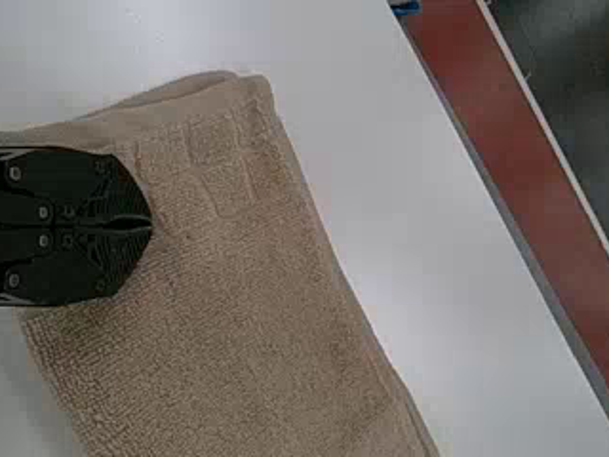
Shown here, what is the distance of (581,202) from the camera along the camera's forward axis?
251.6 cm

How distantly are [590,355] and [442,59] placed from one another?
1.670 metres

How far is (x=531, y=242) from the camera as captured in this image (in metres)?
2.064

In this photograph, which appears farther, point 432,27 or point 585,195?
point 585,195

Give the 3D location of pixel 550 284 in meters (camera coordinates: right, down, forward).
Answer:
(1.205, 0.275, 2.091)

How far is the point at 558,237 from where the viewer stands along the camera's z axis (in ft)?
7.380

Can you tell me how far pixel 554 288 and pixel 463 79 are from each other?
112.3 centimetres

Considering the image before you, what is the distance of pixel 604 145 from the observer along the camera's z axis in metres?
2.933

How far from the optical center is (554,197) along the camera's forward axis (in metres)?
2.318

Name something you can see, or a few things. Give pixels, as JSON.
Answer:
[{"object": "towel", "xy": [254, 313]}]

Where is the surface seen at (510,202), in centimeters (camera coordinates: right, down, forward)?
(97.9, -12.3, 202.0)

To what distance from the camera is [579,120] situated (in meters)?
2.748

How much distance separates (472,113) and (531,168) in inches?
20.50

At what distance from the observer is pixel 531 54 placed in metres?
2.526

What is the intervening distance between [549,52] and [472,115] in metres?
1.191

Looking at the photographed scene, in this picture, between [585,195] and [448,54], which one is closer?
[448,54]

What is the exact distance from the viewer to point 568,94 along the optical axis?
8.951 ft
